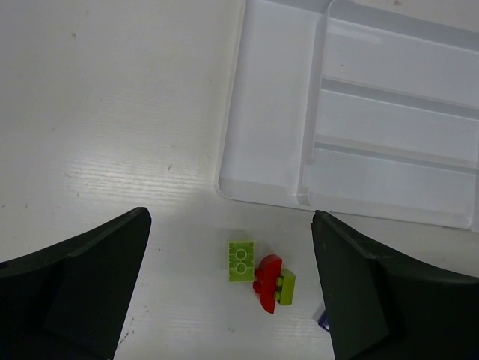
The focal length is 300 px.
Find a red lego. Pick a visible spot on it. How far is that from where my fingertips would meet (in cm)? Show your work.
Where the fingertips would meet: pixel (227, 215), depth ≈ 14.9 cm
Red lego: pixel (268, 271), depth ≈ 33.6 cm
Forward = object depth − fingertip depth = 33.6 − 14.9 = 18.7 cm
Right of the fingertips ≈ 3.9 cm
Down from the fingertips ≈ 8.5 cm
Distance = √(forward² + right² + down²) = √(18.7² + 3.9² + 8.5²) = 20.9 cm
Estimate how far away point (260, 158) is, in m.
0.37
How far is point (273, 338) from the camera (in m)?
0.36
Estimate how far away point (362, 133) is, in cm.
39.2
